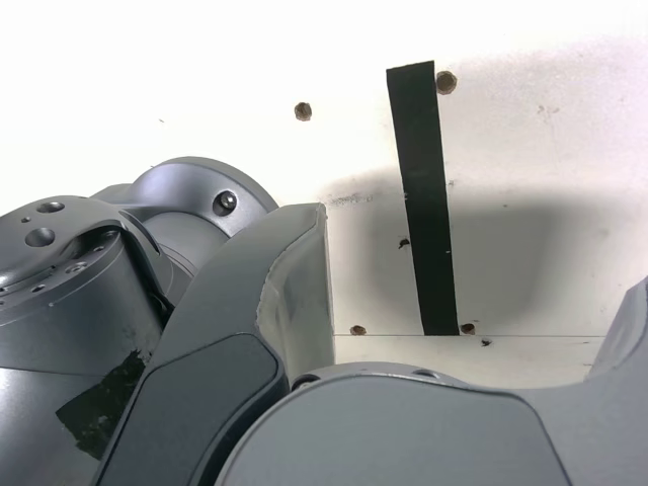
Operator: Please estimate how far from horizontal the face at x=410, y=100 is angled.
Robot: around 0°
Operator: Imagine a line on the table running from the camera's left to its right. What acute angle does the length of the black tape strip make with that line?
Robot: around 77°
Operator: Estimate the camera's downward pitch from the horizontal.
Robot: around 57°
